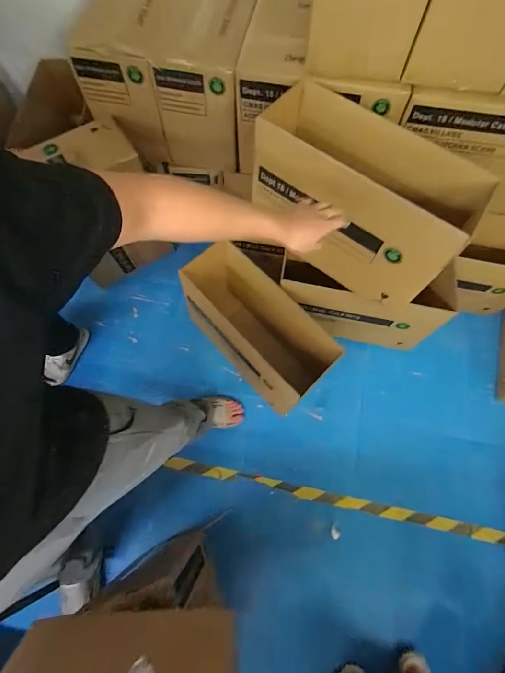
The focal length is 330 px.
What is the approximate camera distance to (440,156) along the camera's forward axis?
2.543 feet

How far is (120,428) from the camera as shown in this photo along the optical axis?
0.581 meters

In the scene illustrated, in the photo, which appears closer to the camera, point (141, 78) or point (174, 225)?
point (174, 225)

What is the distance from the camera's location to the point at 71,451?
56.6 centimetres

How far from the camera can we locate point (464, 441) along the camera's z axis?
129.1 centimetres

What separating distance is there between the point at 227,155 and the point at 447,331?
107.1cm

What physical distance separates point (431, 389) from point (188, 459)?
96.2cm

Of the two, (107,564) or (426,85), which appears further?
(107,564)

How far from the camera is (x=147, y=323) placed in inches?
55.78

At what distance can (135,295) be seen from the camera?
1.429m

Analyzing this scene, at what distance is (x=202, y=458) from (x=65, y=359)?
2.098 feet

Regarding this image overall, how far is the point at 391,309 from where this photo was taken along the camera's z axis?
1.028 metres

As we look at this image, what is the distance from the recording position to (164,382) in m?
1.367

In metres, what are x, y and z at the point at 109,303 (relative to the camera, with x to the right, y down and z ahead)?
(-0.608, -0.140, 1.410)

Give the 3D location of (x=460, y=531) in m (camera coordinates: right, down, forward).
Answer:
(0.707, 0.662, 1.159)

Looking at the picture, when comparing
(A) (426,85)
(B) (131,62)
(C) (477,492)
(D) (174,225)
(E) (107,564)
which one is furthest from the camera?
(C) (477,492)

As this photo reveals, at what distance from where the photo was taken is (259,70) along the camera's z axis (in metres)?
0.868

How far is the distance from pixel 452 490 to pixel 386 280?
0.869 metres

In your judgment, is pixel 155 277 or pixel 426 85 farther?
pixel 155 277

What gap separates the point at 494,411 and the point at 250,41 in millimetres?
1573

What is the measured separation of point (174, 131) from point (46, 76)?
1.043 metres

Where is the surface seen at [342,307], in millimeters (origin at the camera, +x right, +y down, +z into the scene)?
(299, -97, 1102)

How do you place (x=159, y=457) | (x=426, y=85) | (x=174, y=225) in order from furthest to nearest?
1. (x=426, y=85)
2. (x=159, y=457)
3. (x=174, y=225)
